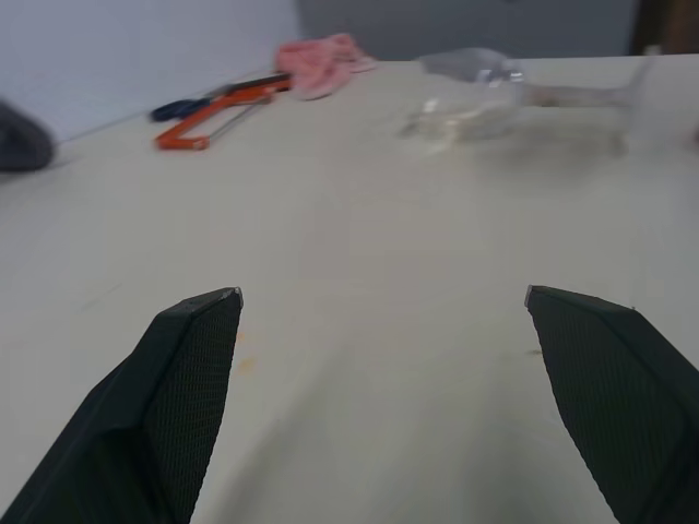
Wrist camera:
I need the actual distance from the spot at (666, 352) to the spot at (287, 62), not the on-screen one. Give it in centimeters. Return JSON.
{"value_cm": 70.6}

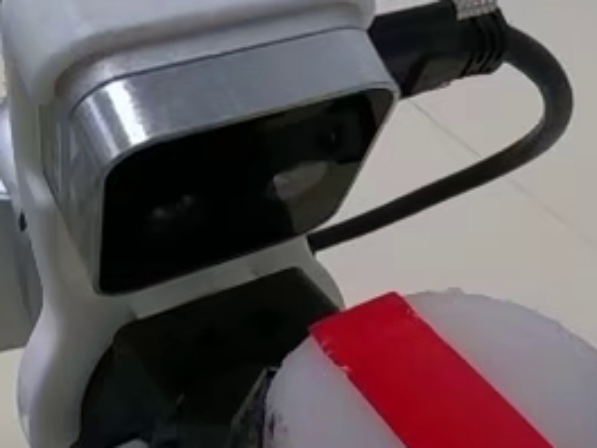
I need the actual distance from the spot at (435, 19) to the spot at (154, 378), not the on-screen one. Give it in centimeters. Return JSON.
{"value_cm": 7.9}

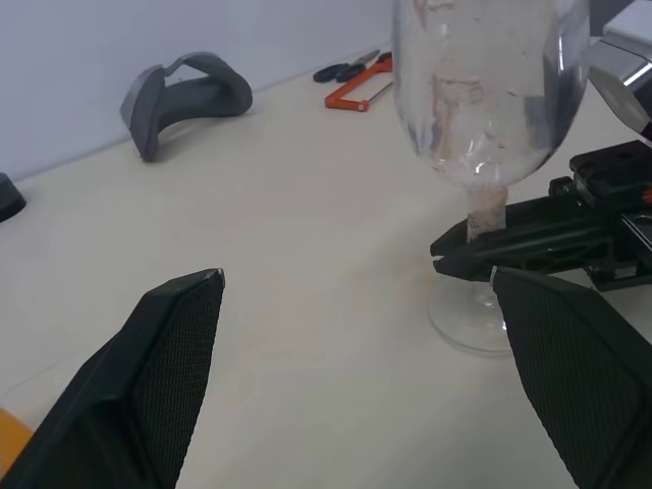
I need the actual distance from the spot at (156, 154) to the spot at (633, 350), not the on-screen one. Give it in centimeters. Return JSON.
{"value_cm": 56.3}

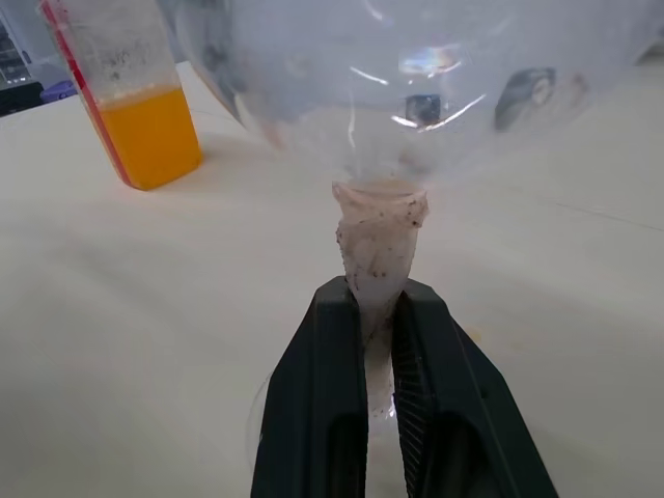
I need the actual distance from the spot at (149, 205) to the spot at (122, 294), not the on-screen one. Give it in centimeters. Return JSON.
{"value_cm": 10.1}

